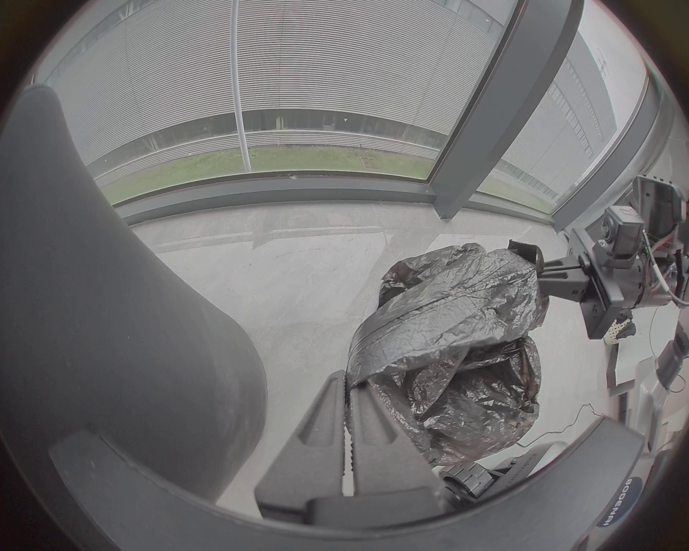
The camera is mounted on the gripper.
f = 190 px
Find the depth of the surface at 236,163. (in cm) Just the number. 44.1
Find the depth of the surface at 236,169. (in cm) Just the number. 45.8
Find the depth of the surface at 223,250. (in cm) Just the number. 41.6
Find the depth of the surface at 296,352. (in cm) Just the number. 35.0
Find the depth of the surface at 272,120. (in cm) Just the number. 36.8
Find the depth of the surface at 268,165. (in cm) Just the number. 47.9
